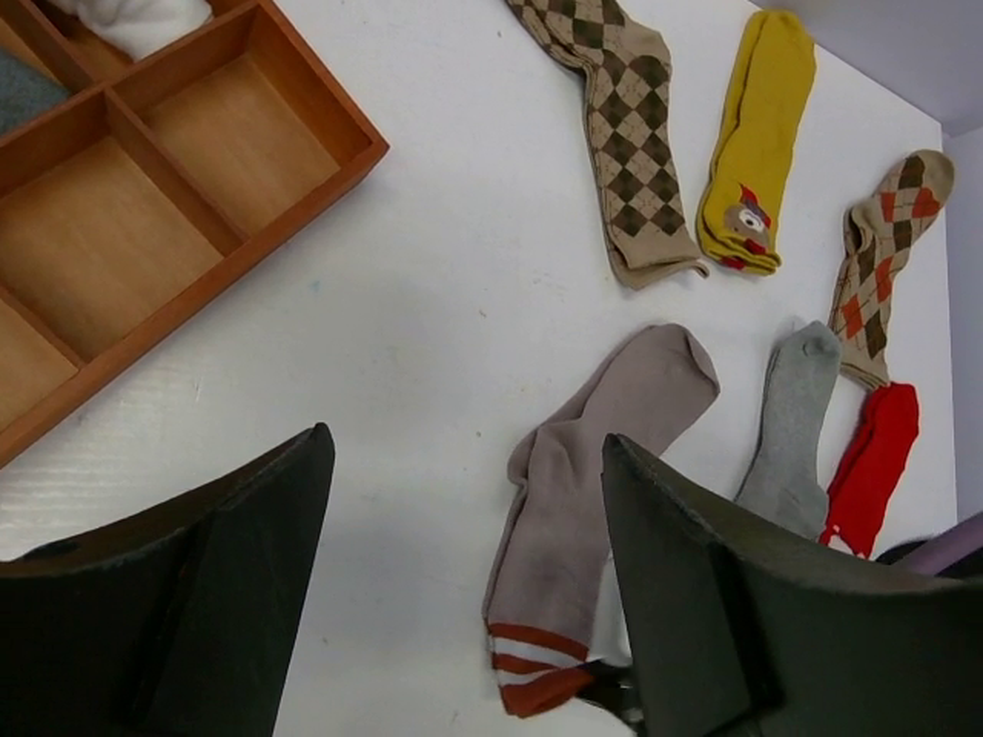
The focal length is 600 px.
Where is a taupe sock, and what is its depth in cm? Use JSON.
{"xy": [653, 387], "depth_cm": 43.5}
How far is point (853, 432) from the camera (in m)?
0.566
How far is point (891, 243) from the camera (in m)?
0.606
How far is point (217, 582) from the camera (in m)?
0.088
